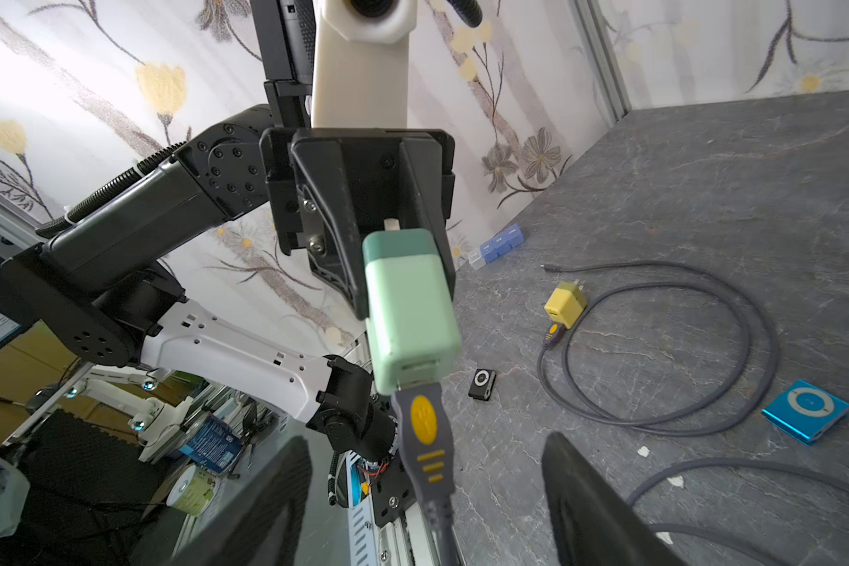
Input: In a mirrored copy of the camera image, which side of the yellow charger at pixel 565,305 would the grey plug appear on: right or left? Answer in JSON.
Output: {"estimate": "right"}
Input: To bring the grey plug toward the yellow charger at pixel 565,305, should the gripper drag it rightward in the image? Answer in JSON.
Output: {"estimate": "yes"}
